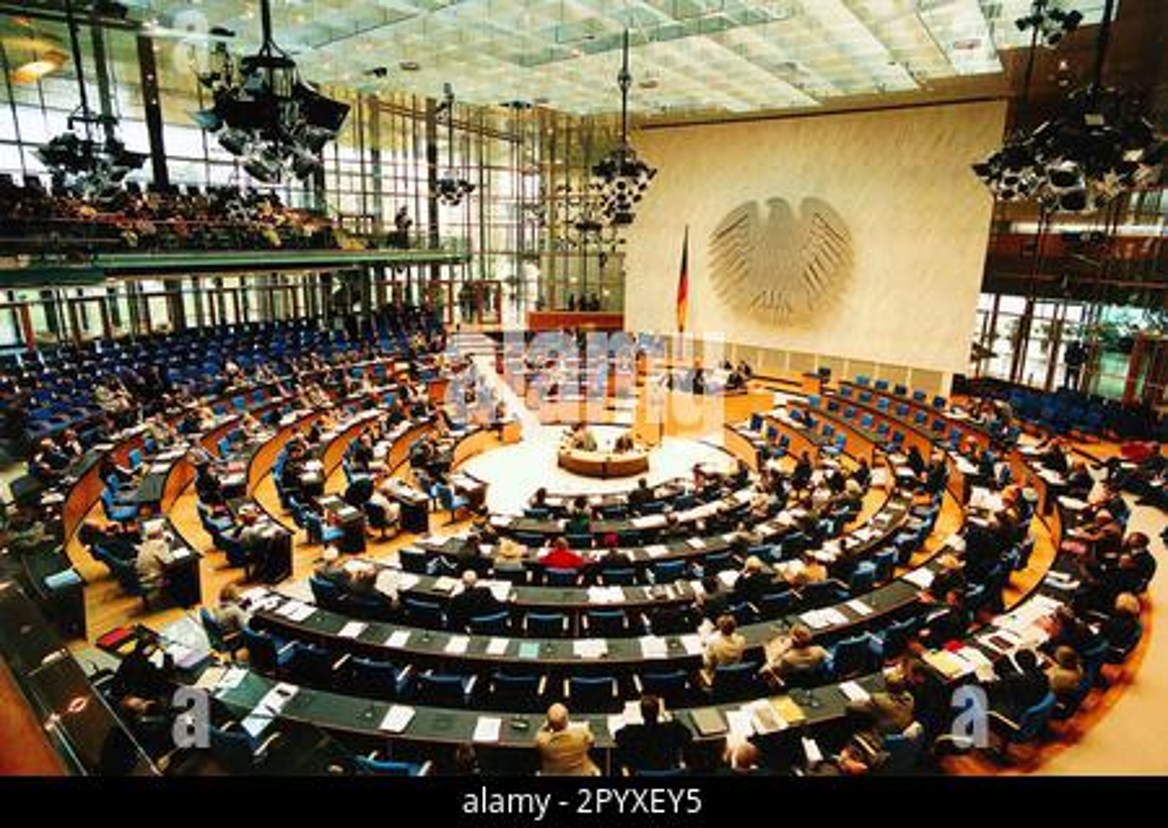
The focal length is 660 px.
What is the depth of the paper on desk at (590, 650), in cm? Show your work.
Edge pixels: (572, 649), (608, 648)
Actual size ≈ 39.7 cm
Size in the image = sqrt((608 - 572)^2 + (649 - 648)^2) = 36 px
Depth = focal length * actual size / size in the image = 660 * 39.7 / 36 = 727.8 cm
